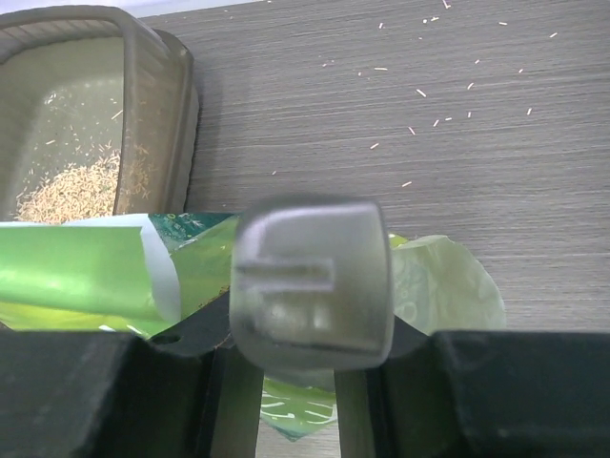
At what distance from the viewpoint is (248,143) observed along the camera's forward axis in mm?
407

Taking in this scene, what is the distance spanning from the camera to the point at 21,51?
16.05 inches

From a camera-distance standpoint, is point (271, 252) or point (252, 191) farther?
point (252, 191)

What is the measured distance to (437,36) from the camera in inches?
15.77

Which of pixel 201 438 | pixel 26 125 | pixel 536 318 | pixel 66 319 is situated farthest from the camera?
pixel 26 125

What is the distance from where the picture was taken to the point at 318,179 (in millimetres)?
380

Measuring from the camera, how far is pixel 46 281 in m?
0.149

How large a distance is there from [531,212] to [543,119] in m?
0.096

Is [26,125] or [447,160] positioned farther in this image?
[26,125]

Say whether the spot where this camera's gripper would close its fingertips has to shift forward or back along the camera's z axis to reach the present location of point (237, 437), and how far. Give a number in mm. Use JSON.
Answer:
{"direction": "back", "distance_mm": 71}

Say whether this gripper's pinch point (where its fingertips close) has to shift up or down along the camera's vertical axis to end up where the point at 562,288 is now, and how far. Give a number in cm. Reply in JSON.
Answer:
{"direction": "down", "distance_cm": 3.3}

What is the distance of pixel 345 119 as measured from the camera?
394mm

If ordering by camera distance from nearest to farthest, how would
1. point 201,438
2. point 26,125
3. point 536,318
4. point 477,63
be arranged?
point 201,438, point 536,318, point 477,63, point 26,125

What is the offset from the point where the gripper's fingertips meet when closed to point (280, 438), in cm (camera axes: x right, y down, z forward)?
(-1.9, 16.3, 17.1)

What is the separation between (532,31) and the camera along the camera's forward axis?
1.255 feet

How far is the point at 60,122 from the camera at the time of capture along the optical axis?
0.457 metres

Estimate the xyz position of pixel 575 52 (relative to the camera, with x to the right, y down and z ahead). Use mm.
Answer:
(268, -175, 368)

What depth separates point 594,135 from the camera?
0.344 m

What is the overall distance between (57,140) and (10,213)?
0.101 m

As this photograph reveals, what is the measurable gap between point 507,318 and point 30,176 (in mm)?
538

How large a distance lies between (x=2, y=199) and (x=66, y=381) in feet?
1.721

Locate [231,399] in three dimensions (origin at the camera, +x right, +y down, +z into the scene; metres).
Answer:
(-0.014, 0.032, 0.069)

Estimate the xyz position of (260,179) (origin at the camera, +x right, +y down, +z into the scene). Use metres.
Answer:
(-0.048, -0.051, 0.392)

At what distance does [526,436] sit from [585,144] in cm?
40.7

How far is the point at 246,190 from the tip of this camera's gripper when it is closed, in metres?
0.257

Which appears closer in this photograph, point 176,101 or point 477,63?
point 176,101

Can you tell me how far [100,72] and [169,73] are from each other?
159 millimetres
